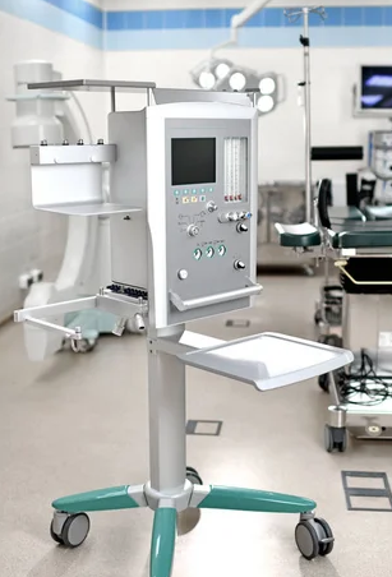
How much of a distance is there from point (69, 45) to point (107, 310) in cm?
489

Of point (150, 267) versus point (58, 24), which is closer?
point (150, 267)

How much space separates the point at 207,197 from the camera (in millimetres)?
2179

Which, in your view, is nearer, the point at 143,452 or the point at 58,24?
the point at 143,452

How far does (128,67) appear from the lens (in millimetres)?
7848

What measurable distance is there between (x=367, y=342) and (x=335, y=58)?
16.0ft

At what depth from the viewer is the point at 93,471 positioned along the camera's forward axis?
3077 millimetres

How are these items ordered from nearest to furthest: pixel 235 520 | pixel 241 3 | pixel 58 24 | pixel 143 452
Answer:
pixel 235 520
pixel 143 452
pixel 58 24
pixel 241 3

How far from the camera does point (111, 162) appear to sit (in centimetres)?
223

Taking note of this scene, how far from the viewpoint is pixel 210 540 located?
2583mm

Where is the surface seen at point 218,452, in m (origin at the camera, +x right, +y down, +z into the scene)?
(0.10, 0.69, 3.27)

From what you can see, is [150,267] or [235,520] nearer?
[150,267]

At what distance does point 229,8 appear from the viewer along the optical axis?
301 inches

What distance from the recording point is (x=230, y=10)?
25.0 ft

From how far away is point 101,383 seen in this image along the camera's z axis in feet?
13.5

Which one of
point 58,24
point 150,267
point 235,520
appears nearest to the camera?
point 150,267

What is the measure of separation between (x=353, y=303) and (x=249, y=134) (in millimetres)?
1404

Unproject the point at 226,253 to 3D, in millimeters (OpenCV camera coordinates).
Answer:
(89, -102, 2253)

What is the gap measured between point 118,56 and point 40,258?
9.29ft

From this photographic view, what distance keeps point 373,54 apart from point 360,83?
0.50 meters

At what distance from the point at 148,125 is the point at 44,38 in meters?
4.33

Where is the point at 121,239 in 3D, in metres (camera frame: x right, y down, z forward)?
(-0.22, -0.14, 2.27)

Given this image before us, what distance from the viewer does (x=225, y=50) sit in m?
7.71
